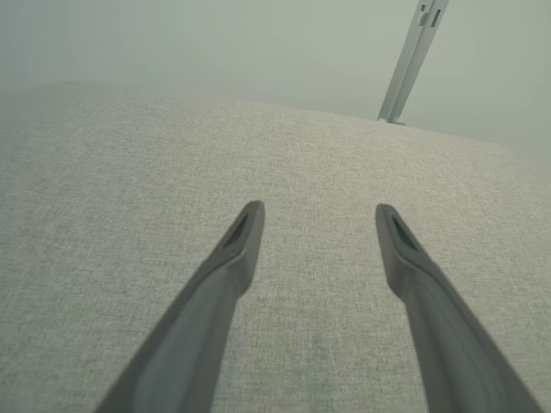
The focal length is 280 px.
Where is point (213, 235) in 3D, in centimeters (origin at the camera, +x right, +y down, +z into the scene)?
(-4.2, 1.9, 19.9)

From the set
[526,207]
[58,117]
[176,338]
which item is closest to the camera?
[176,338]

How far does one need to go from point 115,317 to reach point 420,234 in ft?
0.691

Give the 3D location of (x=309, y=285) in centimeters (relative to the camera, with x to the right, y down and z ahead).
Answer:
(2.2, 5.0, 17.8)

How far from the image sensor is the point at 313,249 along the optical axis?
197 mm

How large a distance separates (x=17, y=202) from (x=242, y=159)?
163 millimetres

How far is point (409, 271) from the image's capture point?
7.3 centimetres

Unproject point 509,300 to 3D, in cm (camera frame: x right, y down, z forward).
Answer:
(16.4, 6.7, 17.8)

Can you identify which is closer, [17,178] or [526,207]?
[17,178]

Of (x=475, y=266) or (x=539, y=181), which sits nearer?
(x=475, y=266)

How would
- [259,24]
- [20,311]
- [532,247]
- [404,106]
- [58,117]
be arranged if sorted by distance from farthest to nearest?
[404,106], [259,24], [58,117], [532,247], [20,311]

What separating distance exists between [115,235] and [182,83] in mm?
554

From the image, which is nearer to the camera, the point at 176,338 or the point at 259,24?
the point at 176,338

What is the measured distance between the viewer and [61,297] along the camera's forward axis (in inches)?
6.50

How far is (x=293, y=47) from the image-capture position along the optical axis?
58.5 centimetres

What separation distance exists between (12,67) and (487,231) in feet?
3.026

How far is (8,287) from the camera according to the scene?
168mm

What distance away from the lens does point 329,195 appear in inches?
9.33

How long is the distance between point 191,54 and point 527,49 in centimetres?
76.2

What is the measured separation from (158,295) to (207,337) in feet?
0.375

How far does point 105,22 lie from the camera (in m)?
0.573

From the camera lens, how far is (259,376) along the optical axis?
144mm

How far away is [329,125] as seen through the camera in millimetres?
345
